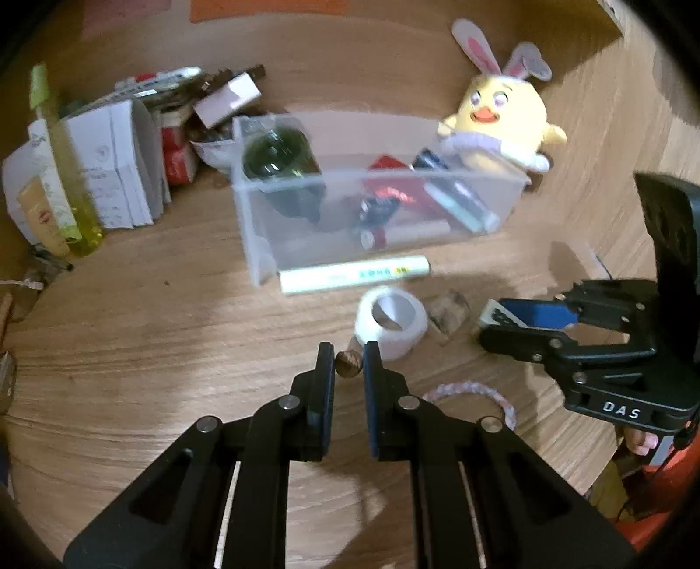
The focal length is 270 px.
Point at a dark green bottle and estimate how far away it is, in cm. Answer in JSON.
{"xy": [280, 158], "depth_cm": 13.4}
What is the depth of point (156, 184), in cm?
20.7
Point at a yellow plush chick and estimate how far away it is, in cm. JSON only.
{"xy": [503, 118], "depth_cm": 27.1}
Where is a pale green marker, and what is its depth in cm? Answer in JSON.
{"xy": [355, 275], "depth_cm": 18.0}
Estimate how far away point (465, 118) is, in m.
0.323
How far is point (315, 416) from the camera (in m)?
0.075
